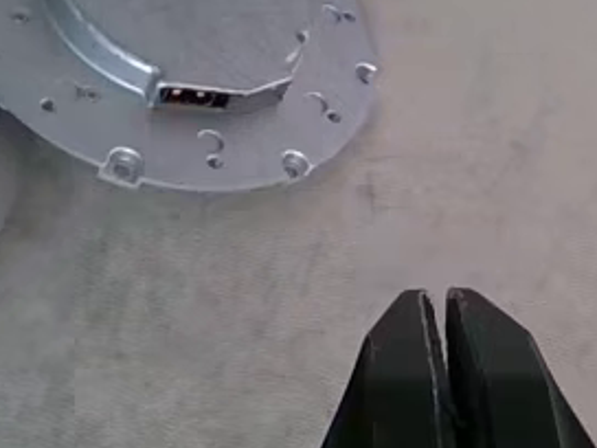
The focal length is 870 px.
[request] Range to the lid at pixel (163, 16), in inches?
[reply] approximately 7.0 inches
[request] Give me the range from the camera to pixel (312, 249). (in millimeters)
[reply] approximately 188 millimeters
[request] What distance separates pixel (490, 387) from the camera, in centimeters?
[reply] approximately 7.8 centimeters
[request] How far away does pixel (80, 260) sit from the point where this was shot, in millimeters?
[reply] approximately 183 millimeters
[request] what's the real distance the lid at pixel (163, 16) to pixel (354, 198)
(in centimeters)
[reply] approximately 5.7 centimeters
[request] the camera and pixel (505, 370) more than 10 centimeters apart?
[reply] no
